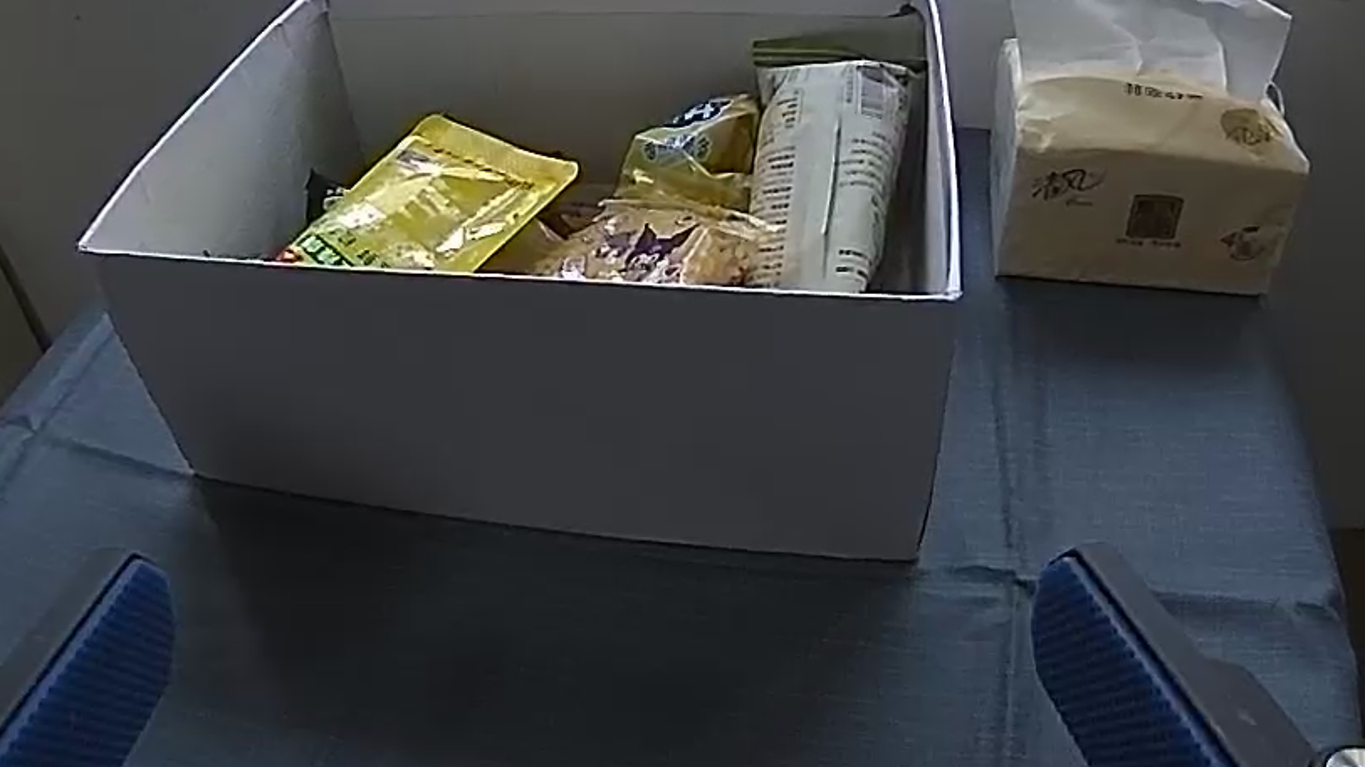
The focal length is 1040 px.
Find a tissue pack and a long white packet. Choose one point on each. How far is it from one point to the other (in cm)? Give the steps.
Tissue pack: pixel (1149, 156), depth ≈ 37.7 cm
Long white packet: pixel (831, 120), depth ≈ 38.3 cm
Gap in the image plane ≈ 13.7 cm
Depth gap = 38.3 - 37.7 = 0.6 cm
Straight-line distance = √(gap in the image plane² + depth gap²) = √(13.7² + 0.6²) = 13.7 cm
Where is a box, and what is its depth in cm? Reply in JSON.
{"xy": [514, 400], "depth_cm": 31.8}
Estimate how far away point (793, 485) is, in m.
0.32
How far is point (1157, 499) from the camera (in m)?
0.33
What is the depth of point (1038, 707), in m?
0.28
